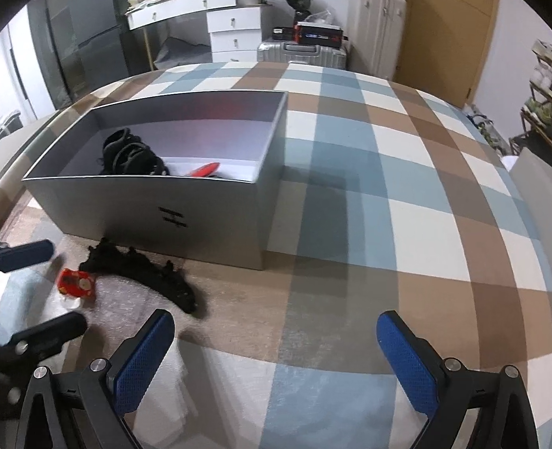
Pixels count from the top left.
> Between the surface at (370, 133) and the surface at (358, 389), which is at greater depth? Tell me briefly.
The surface at (370, 133) sits farther back.
> distance camera the surface at (136, 243)
Tell me briefly.
Roughly 13.8 centimeters.
> the surface at (363, 95) vs the surface at (349, 162), which is further away
Tell me briefly.
The surface at (363, 95) is more distant.
> how far behind the surface at (129, 357), depth-wise, is the surface at (377, 143)? Tell me briefly.
Something like 15.9 centimeters.
> Please estimate how far the surface at (363, 95) lies from the surface at (377, 143). Tell me briefly.
I'd say 14.3 centimeters.
> The surface at (129, 357) is how far from the surface at (349, 162)? Tell me briefly.
Close to 20.5 centimeters.
